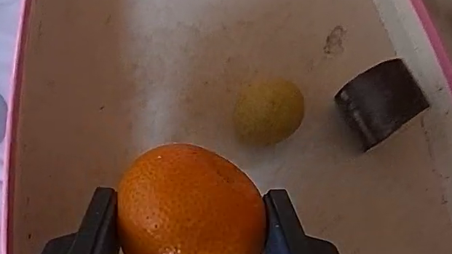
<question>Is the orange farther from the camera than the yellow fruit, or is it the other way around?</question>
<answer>The yellow fruit</answer>
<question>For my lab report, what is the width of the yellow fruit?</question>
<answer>Approximately 2.6 cm</answer>
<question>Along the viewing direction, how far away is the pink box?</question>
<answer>Approximately 20.5 cm</answer>
